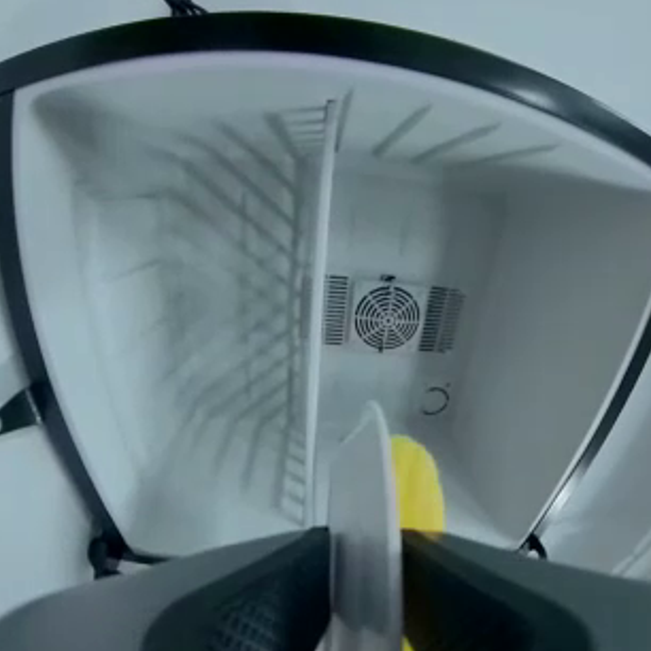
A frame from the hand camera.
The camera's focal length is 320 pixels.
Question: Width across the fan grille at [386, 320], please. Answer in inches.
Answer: 3.1 inches

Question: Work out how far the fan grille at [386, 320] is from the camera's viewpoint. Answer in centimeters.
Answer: 38.2 centimeters

